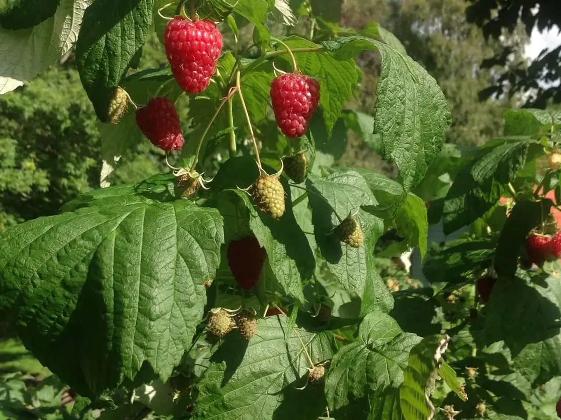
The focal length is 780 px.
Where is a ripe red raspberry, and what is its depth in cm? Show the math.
Pixel: (192, 52)
Edges: (188, 20), (197, 93)
Apparent size = sqrt((197 - 188)^2 + (93 - 20)^2) = 74 px
Real size ≈ 2.5 cm
Distance = focal length * real size / apparent size = 780 * 2.5 / 74 = 26.4 cm
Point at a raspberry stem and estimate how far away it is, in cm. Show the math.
Pixel: (249, 121)
Edges: (236, 73), (261, 173)
Apparent size = sqrt((261 - 236)^2 + (173 - 73)^2) = 103 px
Real size ≈ 3.8 cm
Distance = focal length * real size / apparent size = 780 * 3.8 / 103 = 28.8 cm
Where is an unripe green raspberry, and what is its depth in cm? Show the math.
Pixel: (269, 195)
Edges: (261, 175), (278, 218)
Apparent size = sqrt((278 - 261)^2 + (218 - 175)^2) = 46 px
Real size ≈ 1.6 cm
Distance = focal length * real size / apparent size = 780 * 1.6 / 46 = 27.1 cm
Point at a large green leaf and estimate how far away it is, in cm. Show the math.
Pixel: (403, 108)
Edges: (364, 36), (429, 164)
Apparent size = sqrt((429 - 364)^2 + (164 - 36)^2) = 144 px
Real size ≈ 5.0 cm
Distance = focal length * real size / apparent size = 780 * 5.0 / 144 = 27.1 cm
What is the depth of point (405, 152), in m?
0.271
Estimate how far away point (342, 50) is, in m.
0.277
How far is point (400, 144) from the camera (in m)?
0.271
